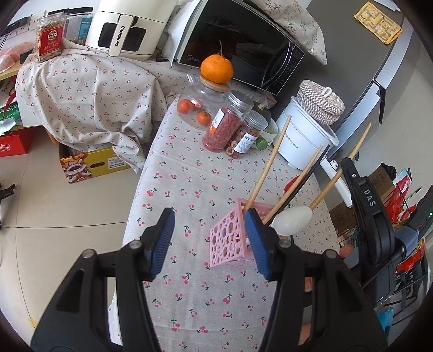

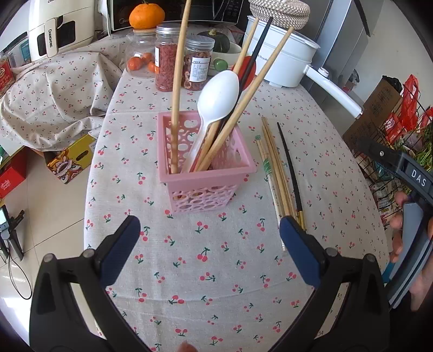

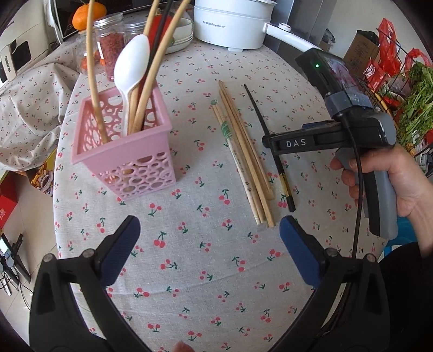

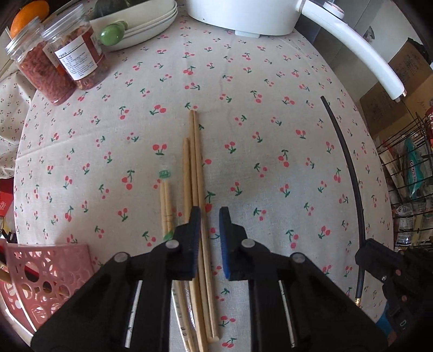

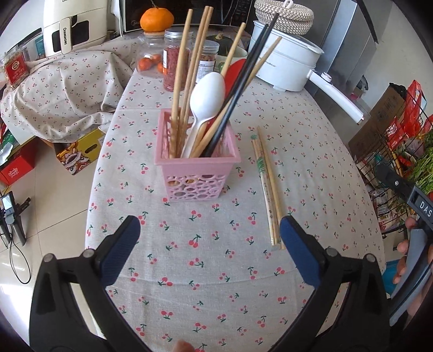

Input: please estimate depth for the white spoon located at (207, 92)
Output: 15.1 centimeters
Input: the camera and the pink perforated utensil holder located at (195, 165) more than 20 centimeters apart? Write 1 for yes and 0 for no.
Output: 0
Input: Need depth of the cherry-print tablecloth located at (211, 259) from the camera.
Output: 18.6 centimeters
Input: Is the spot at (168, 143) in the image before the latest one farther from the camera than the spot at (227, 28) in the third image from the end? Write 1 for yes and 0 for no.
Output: 0
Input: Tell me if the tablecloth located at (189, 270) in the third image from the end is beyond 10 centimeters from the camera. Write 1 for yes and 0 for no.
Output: 1
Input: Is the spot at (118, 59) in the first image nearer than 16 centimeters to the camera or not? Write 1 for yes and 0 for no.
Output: 0
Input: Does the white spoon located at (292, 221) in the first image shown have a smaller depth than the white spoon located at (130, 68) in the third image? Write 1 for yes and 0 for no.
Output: 0
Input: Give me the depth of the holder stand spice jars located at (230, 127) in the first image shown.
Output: 34.8 centimeters
